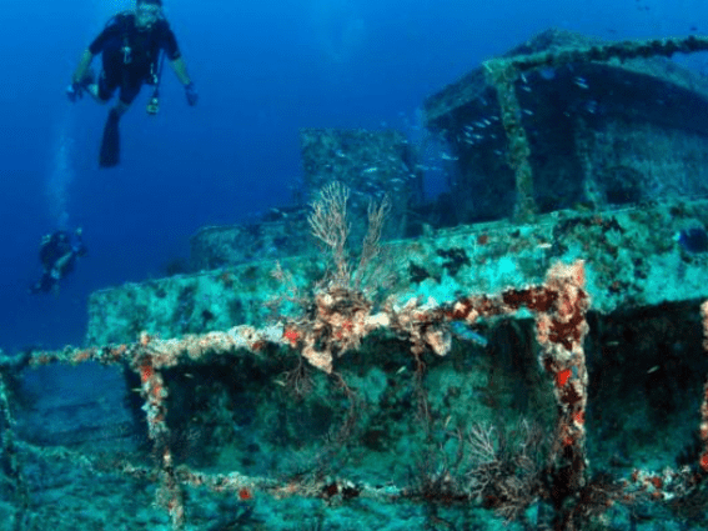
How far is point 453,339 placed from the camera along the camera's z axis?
3.73 metres

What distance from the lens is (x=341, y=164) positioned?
821cm

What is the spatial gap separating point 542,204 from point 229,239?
3821 mm

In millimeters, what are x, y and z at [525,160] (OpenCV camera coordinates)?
(1087, -665, 3481)

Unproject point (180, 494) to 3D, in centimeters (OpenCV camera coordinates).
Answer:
(-77, 101, 241)

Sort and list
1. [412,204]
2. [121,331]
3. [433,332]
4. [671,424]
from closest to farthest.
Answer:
[433,332], [671,424], [121,331], [412,204]

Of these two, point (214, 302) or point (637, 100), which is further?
point (637, 100)

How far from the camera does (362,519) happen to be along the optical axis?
130 inches

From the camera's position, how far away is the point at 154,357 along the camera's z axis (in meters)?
2.33

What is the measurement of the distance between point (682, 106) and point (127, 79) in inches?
316

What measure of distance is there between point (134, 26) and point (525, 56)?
696 centimetres

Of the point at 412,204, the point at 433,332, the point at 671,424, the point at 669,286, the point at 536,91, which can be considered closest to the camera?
the point at 433,332

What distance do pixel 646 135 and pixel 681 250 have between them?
13.2ft

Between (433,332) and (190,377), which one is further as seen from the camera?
(190,377)

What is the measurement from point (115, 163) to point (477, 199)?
622 centimetres

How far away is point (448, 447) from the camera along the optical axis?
12.3ft

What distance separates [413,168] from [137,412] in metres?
5.54

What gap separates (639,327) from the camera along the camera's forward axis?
3.43 meters

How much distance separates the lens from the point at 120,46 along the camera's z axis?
8488 millimetres

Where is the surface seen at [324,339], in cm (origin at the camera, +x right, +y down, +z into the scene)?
(-12, 30, 219)

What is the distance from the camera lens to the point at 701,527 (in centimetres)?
256

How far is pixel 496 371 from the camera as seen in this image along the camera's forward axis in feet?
12.1

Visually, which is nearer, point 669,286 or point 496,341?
point 669,286
